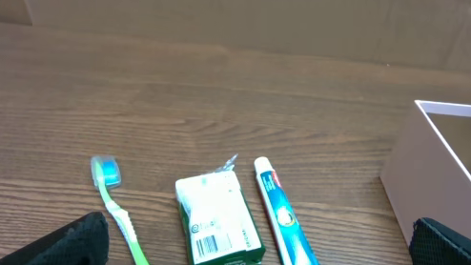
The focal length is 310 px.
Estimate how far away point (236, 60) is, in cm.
55.7
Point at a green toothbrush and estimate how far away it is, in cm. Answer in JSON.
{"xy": [105, 170], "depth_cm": 30.2}
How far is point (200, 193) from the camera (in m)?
0.269
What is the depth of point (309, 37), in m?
0.586
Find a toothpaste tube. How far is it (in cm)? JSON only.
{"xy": [300, 253], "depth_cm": 24.8}
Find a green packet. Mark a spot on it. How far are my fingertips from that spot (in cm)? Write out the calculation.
Where the fingertips would meet: at (259, 228), depth ≈ 9.5 cm
Green packet: at (226, 248), depth ≈ 22.9 cm
Forward = object depth − fingertip depth = 22.9 − 9.5 = 13.4 cm
Right of the fingertips ≈ -2.6 cm
Down from the fingertips ≈ 6.2 cm
Distance = √(forward² + right² + down²) = √(13.4² + (-2.6)² + 6.2²) = 15.0 cm
